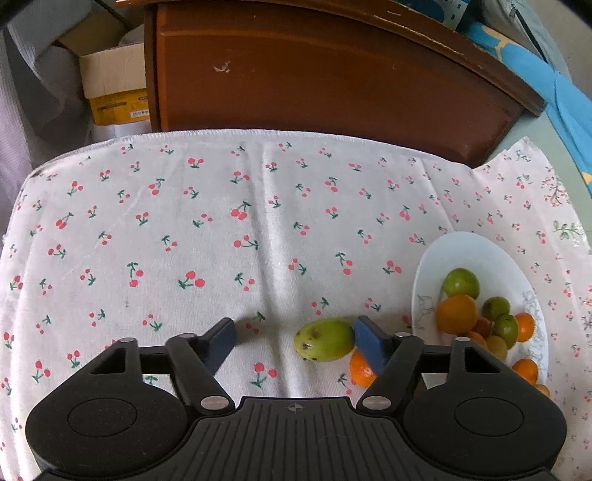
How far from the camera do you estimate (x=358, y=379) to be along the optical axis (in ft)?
0.498

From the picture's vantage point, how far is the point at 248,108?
0.238m

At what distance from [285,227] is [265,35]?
0.537 ft

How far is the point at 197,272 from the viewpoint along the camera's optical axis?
17.7 cm

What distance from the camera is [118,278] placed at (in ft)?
0.525

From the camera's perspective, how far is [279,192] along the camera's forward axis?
0.735ft

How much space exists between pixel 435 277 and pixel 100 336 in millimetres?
249

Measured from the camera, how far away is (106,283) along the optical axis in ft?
0.509

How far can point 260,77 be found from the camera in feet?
0.689

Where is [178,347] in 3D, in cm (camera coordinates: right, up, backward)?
(-4.2, -3.3, -8.9)

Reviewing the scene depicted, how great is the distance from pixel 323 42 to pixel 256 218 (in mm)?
163

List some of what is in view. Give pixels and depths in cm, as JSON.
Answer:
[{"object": "green fruit", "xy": [323, 340], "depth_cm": 15.3}]

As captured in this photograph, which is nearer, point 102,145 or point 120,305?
point 120,305

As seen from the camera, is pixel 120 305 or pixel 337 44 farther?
pixel 337 44

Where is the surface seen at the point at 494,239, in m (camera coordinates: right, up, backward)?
(0.242, 0.020, -0.276)

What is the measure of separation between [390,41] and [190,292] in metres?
0.263

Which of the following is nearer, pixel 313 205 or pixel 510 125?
pixel 313 205

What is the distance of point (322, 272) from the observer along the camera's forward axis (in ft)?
0.650
